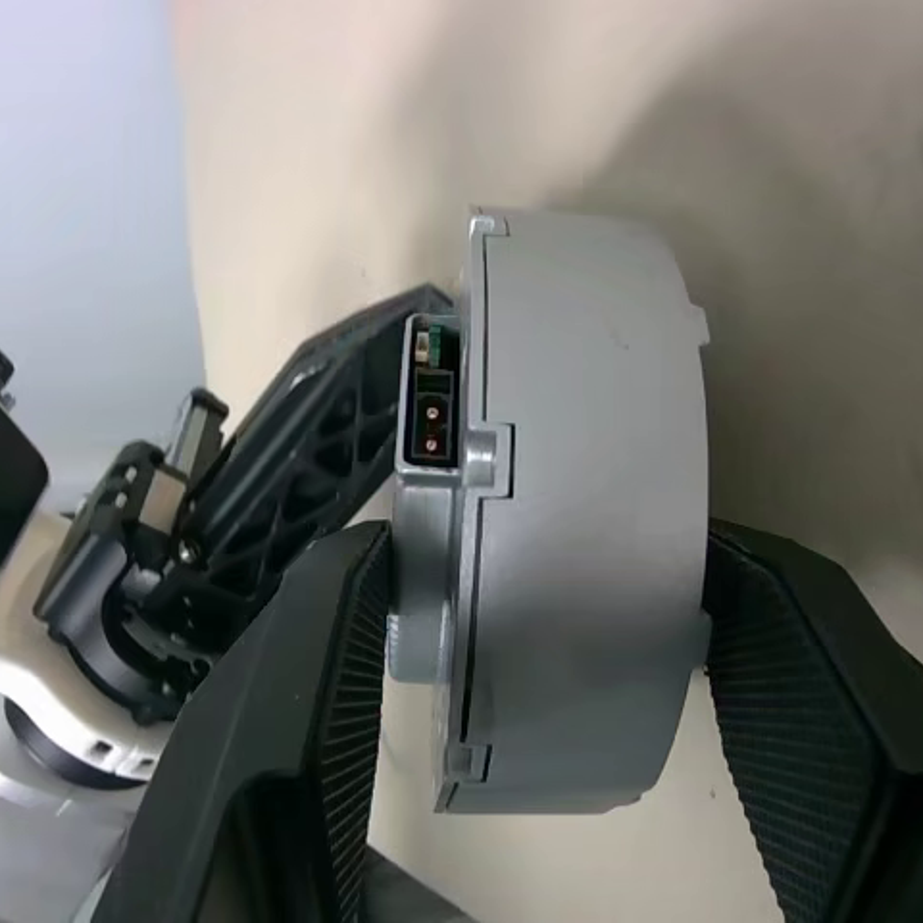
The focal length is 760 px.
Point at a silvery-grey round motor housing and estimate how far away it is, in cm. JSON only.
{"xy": [550, 529], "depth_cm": 7.9}
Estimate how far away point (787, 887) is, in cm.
7.3
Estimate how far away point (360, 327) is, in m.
0.13
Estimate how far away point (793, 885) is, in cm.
7.1
